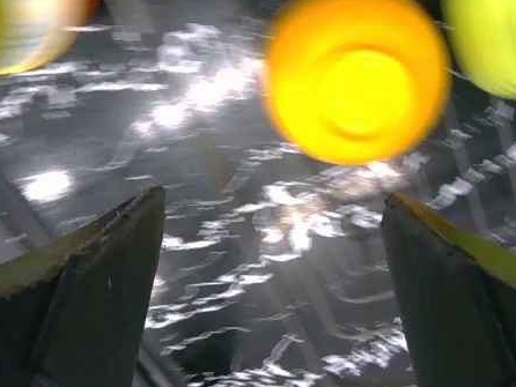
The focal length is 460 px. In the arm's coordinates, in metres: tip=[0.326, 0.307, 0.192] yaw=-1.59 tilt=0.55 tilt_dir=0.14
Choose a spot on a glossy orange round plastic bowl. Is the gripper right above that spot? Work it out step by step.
Glossy orange round plastic bowl: at (356, 77)
Where the gripper would land: (290, 113)
Gap right in the picture ≈ 0.035 m
Gap up in the picture ≈ 0.023 m
Picture right, in the arm's axes = (cos(yaw), sin(yaw)) = (cos(-1.59), sin(-1.59)) = (-0.019, -1.000)
Picture up, in the arm's axes = (-sin(yaw), cos(yaw)) = (1.000, -0.019)
Move = gap right · picture right + gap up · picture up = 0.035 · (-0.019, -1.000) + 0.023 · (1.000, -0.019) = (0.022, -0.035) m
Target = tip + move = (0.326, 0.307) + (0.022, -0.035) = (0.348, 0.272) m
Length of the move = √(0.022² + (-0.035)²) = 0.041 m
Lined up (within 0.02 m)? 0.041 ≥ 0.02, so no
